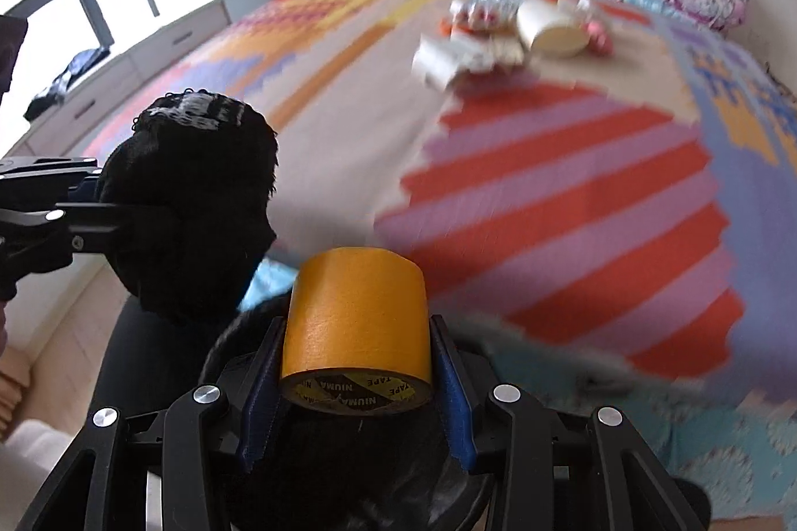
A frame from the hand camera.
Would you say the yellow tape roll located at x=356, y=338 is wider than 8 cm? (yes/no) No
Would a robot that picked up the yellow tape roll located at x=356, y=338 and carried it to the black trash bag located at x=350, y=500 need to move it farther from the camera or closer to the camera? Farther
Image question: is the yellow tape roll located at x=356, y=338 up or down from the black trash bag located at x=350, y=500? Up
